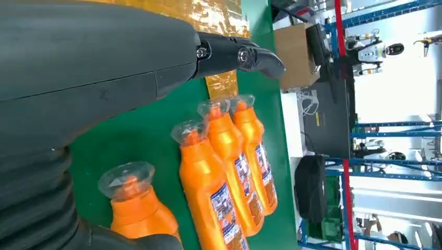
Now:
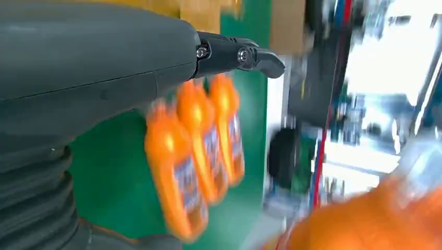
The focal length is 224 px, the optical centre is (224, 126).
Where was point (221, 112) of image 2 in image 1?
[247, 138]
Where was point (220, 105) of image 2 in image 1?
[246, 131]
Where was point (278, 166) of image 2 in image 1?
[307, 201]
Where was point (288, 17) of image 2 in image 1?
[293, 52]
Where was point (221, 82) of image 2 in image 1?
[243, 110]
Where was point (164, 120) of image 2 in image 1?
[196, 143]
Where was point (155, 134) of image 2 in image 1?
[190, 158]
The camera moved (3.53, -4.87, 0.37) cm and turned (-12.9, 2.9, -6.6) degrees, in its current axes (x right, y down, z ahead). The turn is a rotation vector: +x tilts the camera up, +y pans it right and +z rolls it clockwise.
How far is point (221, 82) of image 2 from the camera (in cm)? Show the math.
Match in image 1: (243, 110)
Lens distortion: small
Without the rotation = (243, 110) rotated by (12.9, -2.9, 6.6) degrees = (237, 60)
Disparity in y = 60 - 82 = -22 px
Pixels from centre = 60 - 126 = -66 px
Depth = (focal length * move down - pixels from centre * move ahead) / disparity = (224 * (-4.87) - (-66) * 0.37) / (-22) = (-1090.88 - (-24.42)) / (-22) = -1066.46 / (-22) = 48.5 cm
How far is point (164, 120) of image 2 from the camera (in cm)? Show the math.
Match in image 1: (196, 143)
Lens distortion: small
Without the rotation = (196, 143) rotated by (12.9, -2.9, 6.6) degrees = (185, 88)
Disparity in y = 88 - 120 = -32 px
Pixels from centre = 88 - 126 = -38 px
Depth = (focal length * move down - pixels from centre * move ahead) / disparity = (224 * (-4.87) - (-38) * 0.37) / (-32) = (-1090.88 - (-14.06)) / (-32) = -1076.82 / (-32) = 33.7 cm
